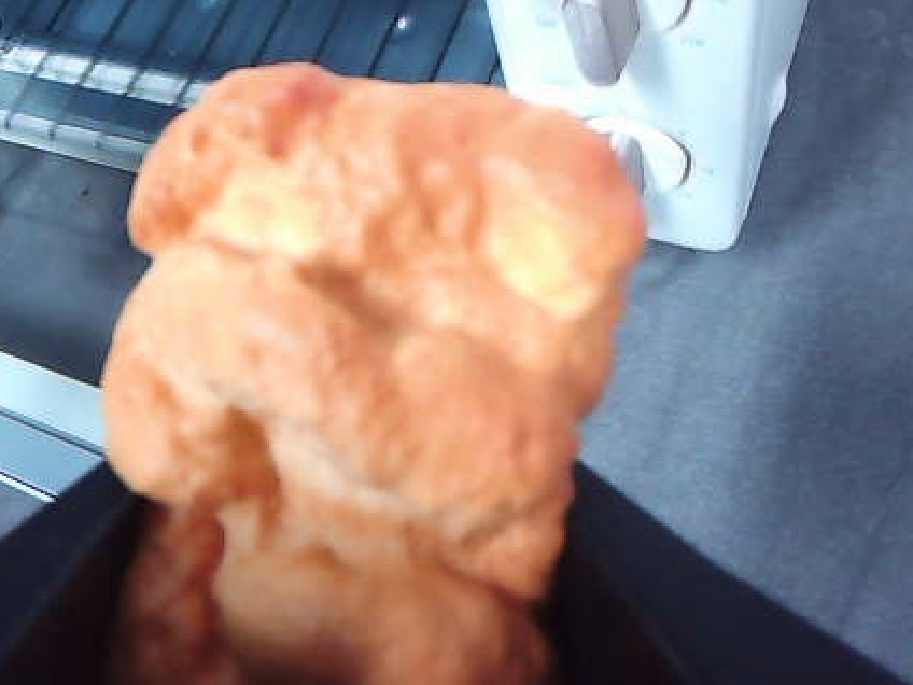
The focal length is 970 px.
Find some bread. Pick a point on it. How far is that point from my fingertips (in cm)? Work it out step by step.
Where the fingertips would meet: pixel (341, 449), depth ≈ 12.3 cm
Bread: pixel (362, 350), depth ≈ 8.1 cm
Ahead = object depth − fingertip depth = 8.1 − 12.3 = -4.2 cm
Right of the fingertips ≈ 0.1 cm
Down from the fingertips ≈ -1.9 cm
Total distance = √(ahead² + right² + down²) = √((-4.2)² + 0.1² + (-1.9)²) = 4.6 cm
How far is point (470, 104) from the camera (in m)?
0.092
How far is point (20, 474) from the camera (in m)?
0.388
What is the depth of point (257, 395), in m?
0.080
